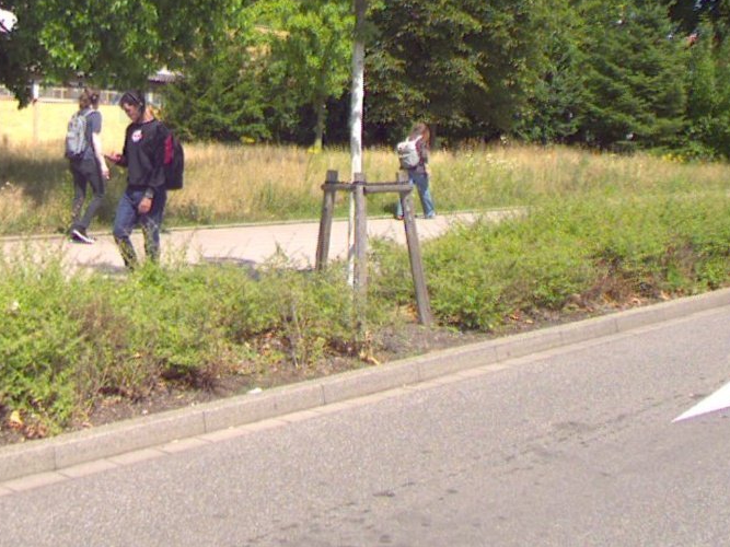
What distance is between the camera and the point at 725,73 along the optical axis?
42123mm

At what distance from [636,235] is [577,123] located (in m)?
33.5

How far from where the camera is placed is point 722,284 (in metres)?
12.5

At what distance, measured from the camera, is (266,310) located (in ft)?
24.6

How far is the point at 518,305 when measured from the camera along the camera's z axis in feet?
30.8

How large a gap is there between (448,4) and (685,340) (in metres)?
21.2

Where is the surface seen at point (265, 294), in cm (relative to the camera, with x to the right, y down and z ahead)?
(-68, 15, 749)

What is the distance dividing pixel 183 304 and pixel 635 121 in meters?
35.8

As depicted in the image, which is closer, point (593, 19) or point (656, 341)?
point (656, 341)

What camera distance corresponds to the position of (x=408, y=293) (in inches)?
346

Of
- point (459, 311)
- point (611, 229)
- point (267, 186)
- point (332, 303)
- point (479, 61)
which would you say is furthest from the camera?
point (479, 61)

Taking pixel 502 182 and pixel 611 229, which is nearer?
pixel 611 229

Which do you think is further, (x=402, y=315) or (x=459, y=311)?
(x=459, y=311)

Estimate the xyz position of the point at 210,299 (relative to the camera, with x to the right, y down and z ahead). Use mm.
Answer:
(-1031, 175, 7321)

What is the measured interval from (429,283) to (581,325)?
1.36 metres

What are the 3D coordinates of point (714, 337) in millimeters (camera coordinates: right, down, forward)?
(2663, 448, 9553)

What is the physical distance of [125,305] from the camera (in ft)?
23.6

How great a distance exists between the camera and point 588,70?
43.2 m

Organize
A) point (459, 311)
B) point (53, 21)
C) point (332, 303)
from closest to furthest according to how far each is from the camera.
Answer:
1. point (332, 303)
2. point (459, 311)
3. point (53, 21)

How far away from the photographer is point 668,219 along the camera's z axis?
12139 mm

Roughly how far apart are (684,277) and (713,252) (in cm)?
94

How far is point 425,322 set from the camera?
861 centimetres

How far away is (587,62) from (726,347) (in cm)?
3611
